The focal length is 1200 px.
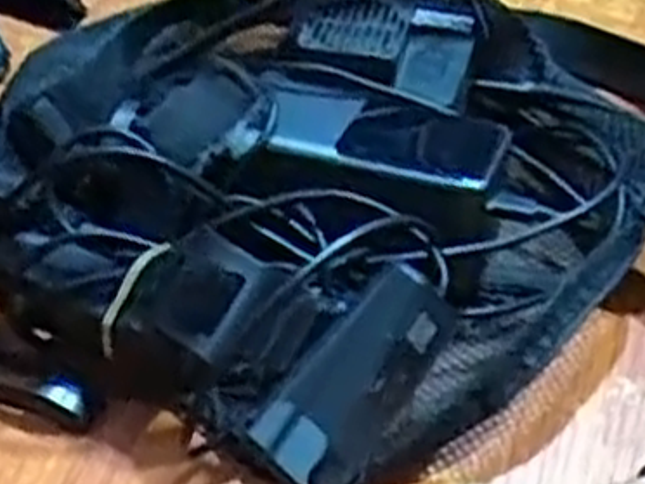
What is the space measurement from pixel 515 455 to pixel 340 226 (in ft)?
0.314

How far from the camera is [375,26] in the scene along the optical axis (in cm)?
48.1

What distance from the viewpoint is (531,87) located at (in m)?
0.501

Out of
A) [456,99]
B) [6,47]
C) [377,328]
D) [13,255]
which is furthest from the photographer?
[6,47]

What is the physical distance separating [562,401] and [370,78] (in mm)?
143

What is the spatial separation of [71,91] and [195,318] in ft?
0.362

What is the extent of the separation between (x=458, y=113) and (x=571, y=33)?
0.352 ft

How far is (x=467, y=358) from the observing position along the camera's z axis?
0.424m

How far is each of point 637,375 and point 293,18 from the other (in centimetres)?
19.4

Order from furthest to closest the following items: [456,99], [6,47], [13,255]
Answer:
[6,47] → [456,99] → [13,255]

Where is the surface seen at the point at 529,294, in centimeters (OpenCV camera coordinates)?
(7.5, 1.9, 43.3)

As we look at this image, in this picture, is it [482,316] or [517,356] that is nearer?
[517,356]

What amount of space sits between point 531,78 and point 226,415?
202 mm

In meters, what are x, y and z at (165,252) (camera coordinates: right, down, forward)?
(-0.050, 0.003, 0.387)

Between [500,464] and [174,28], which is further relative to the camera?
[174,28]

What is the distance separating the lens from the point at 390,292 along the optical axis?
36.1 cm

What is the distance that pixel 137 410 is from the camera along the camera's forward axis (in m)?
0.410

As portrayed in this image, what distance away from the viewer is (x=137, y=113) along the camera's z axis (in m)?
0.408

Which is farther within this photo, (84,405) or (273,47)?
(273,47)

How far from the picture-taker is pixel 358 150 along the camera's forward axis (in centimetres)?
42.2

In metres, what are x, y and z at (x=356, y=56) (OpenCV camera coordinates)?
(0.013, -0.072, 0.467)

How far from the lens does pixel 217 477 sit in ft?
1.272

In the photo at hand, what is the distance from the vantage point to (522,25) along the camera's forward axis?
512mm
